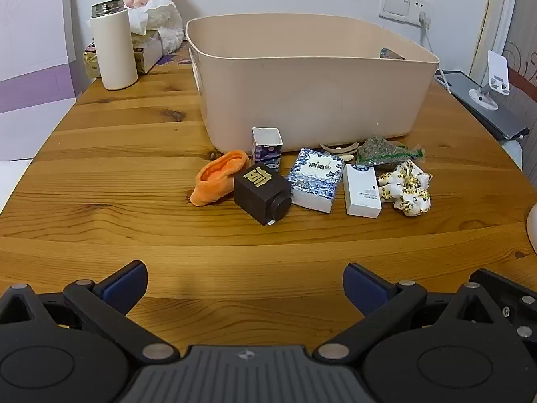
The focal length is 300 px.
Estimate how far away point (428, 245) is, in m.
0.235
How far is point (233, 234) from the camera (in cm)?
24.7
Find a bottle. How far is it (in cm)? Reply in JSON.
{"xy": [109, 22], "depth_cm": 37.2}
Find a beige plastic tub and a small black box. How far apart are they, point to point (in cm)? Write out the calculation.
Beige plastic tub: pixel (309, 76), depth ≈ 25.0 cm
Small black box: pixel (262, 192), depth ≈ 24.0 cm
Gap across the image ≈ 11.2 cm
Depth gap = 25.0 - 24.0 = 1.0 cm
Straight-line distance = sqrt(gap across the image^2 + depth gap^2) = sqrt(11.2^2 + 1.0^2) = 11.2 cm
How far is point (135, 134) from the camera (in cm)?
35.5
